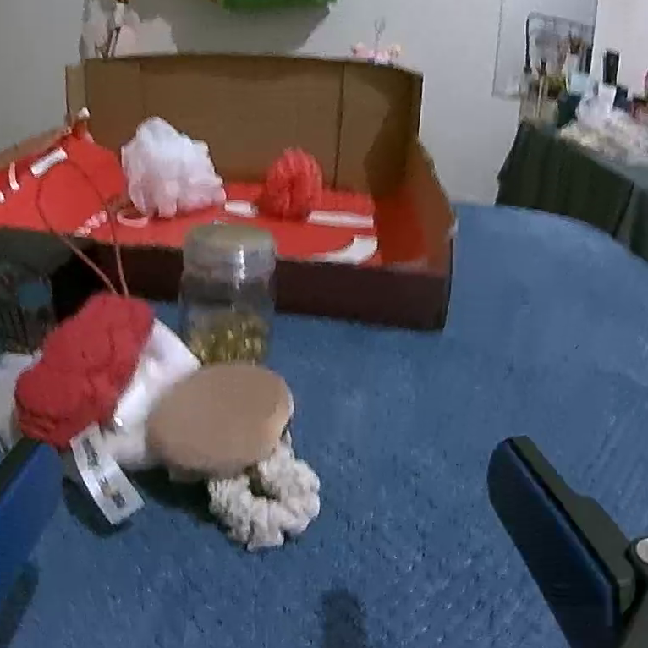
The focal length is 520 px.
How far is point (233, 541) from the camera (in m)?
0.167
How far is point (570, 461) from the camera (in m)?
0.199
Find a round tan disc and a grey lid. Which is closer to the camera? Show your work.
Round tan disc: at (221, 409), depth ≈ 18.0 cm
Grey lid: at (229, 246), depth ≈ 20.8 cm
Compare the depths: 18.0 < 20.8
Closer to the camera: round tan disc
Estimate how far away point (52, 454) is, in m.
0.103
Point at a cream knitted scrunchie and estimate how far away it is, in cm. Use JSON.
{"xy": [266, 497], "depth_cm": 17.1}
